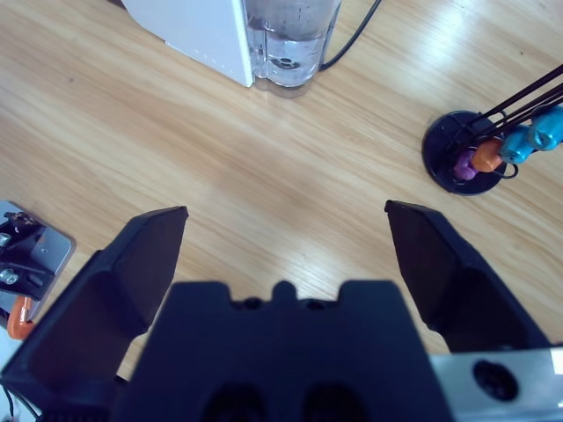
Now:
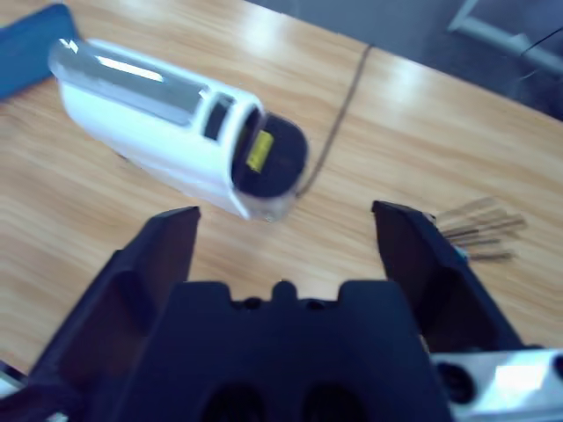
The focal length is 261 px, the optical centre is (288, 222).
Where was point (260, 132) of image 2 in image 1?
out of view
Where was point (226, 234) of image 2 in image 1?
[219, 105]
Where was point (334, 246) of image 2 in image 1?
[363, 141]
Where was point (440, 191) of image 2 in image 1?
[510, 91]
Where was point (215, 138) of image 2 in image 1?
out of view
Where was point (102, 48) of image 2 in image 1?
out of view
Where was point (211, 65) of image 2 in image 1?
out of view
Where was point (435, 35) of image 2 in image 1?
out of view
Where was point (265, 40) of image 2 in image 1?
out of view
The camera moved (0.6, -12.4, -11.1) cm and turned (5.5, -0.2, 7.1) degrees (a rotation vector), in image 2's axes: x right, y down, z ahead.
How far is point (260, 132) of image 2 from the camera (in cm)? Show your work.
Match in image 1: out of view, so can't triangulate
Depth by eye: about 30.6 cm
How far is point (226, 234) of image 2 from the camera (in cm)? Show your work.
Match in image 1: (219, 105)
Lens distortion: small
Without the rotation = (219, 105) rotated by (-5.5, 0.2, -7.1) degrees = (210, 143)
Disparity in y = 143 - 234 = -91 px
Pixels from centre = 143 - 222 = -79 px
Depth = (focal length * move down - pixels from centre * move ahead) / disparity = (261 * (-12.4) - (-79) * (-11.1)) / (-91) = (-3236.4 - 876.9) / (-91) = -4113.3 / (-91) = 45.2 cm
